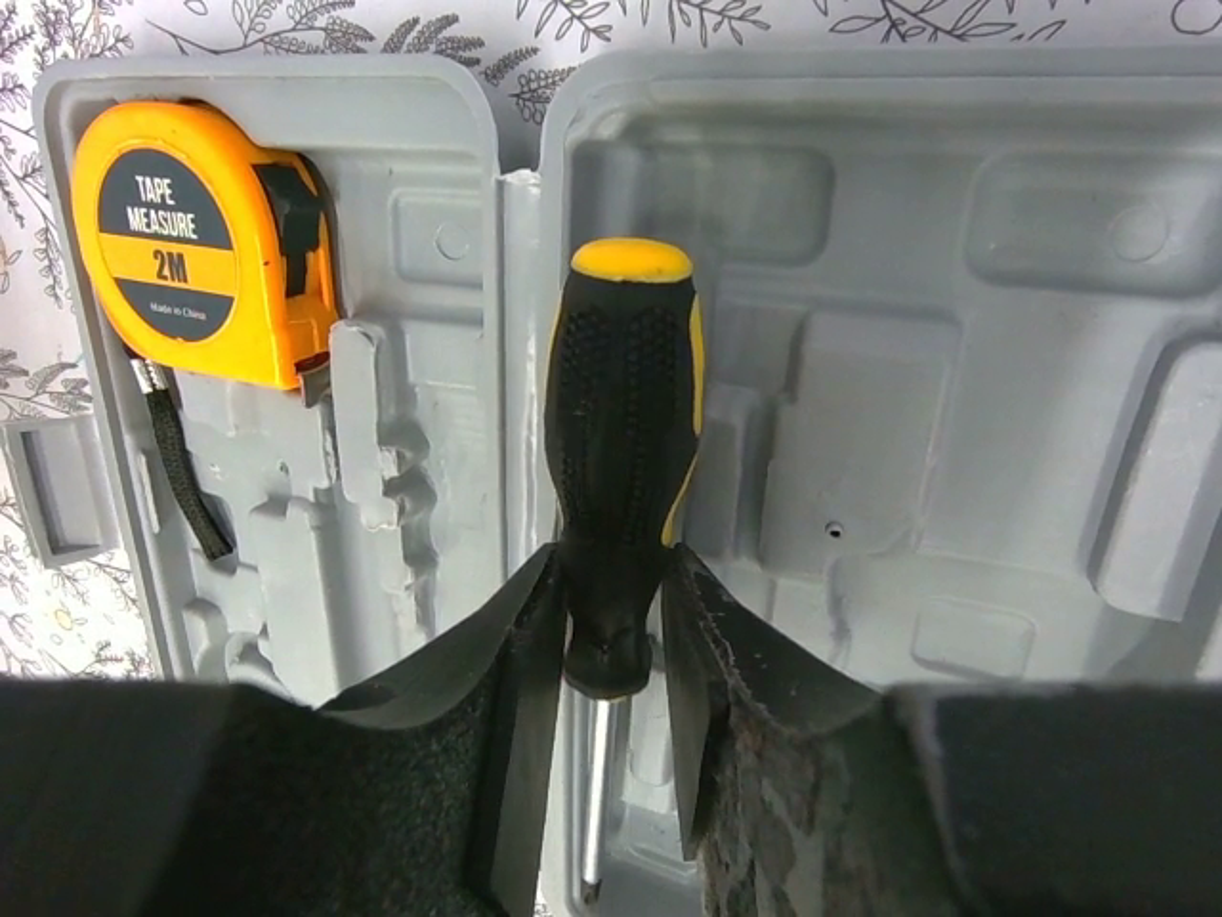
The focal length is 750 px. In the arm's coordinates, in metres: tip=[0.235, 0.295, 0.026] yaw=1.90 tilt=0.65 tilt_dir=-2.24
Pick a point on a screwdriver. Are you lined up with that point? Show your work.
Screwdriver: at (625, 371)
Spot straight below the gripper: (628, 545)
Error right in the image ≈ 0.013 m
Error up in the image ≈ 0.043 m
Image right, in the arm's axes = (cos(yaw), sin(yaw)) = (cos(1.90), sin(1.90)) = (-0.323, 0.946)
Image up, in the arm's axes = (-sin(yaw), cos(yaw)) = (-0.946, -0.323)
Move = error right × image right + error up × image up = 0.013 × (-0.323, 0.946) + 0.043 × (-0.946, -0.323) = (-0.045, -0.002) m
Target = tip + move = (0.235, 0.295) + (-0.045, -0.002) = (0.190, 0.293) m
Distance to move = √((-0.045)² + (-0.002)²) = 0.045 m
Lined up (within 0.02 m)? 0.045 ≥ 0.02, so no
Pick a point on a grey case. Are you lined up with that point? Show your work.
Grey case: at (957, 249)
Spot straight below the gripper: (628, 545)
Error right in the image ≈ 0.055 m
Error up in the image ≈ 0.059 m
Image right, in the arm's axes = (cos(yaw), sin(yaw)) = (cos(1.90), sin(1.90)) = (-0.323, 0.946)
Image up, in the arm's axes = (-sin(yaw), cos(yaw)) = (-0.946, -0.323)
Move = error right × image right + error up × image up = 0.055 × (-0.323, 0.946) + 0.059 × (-0.946, -0.323) = (-0.074, 0.033) m
Target = tip + move = (0.235, 0.295) + (-0.074, 0.033) = (0.161, 0.328) m
Distance to move = √((-0.074)² + 0.033²) = 0.081 m
Lined up (within 0.02 m)? 0.081 ≥ 0.02, so no
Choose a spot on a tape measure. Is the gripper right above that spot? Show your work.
Tape measure: at (201, 224)
Spot straight below the gripper: (628, 545)
Error right in the image ≈ -0.089 m
Error up in the image ≈ 0.063 m
Image right, in the arm's axes = (cos(yaw), sin(yaw)) = (cos(1.90), sin(1.90)) = (-0.323, 0.946)
Image up, in the arm's axes = (-sin(yaw), cos(yaw)) = (-0.946, -0.323)
Move = error right × image right + error up × image up = -0.089 × (-0.323, 0.946) + 0.063 × (-0.946, -0.323) = (-0.031, -0.105) m
Target = tip + move = (0.235, 0.295) + (-0.031, -0.105) = (0.204, 0.190) m
Distance to move = √((-0.031)² + (-0.105)²) = 0.109 m
Lined up (within 0.02 m)? 0.109 ≥ 0.02, so no
